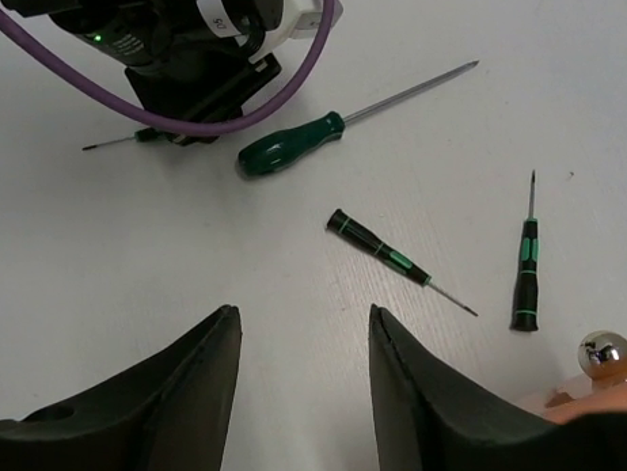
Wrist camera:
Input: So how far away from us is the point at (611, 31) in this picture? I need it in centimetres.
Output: about 52 centimetres
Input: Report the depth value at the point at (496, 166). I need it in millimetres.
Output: about 477 millimetres
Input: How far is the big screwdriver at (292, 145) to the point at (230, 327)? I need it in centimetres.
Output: about 34 centimetres
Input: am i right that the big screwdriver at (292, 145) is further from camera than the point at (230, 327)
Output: yes
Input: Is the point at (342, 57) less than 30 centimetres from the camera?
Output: no
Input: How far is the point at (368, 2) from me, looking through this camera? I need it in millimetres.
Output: about 528 millimetres
